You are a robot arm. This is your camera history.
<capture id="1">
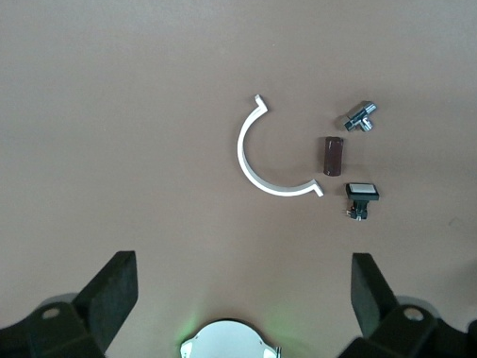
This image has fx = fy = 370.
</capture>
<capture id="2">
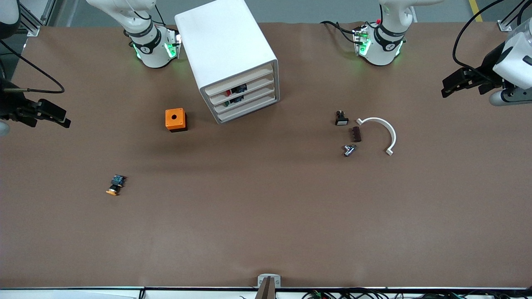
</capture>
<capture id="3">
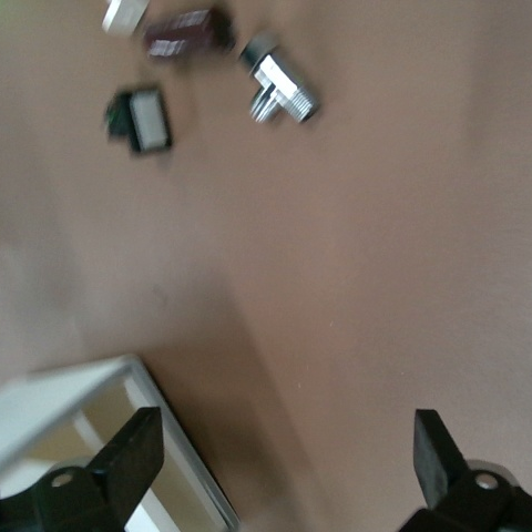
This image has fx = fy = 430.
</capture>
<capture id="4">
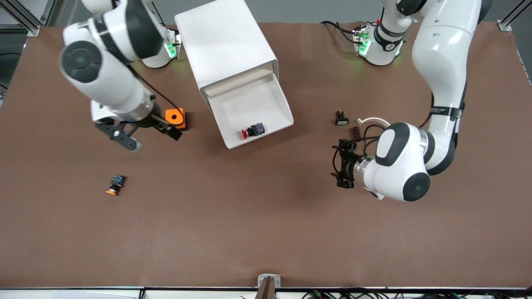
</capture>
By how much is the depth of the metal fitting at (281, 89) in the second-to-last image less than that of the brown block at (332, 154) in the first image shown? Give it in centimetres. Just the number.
32.2
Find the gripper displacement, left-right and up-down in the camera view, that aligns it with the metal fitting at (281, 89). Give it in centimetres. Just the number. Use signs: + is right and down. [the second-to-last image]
[-1.2, -16.8]
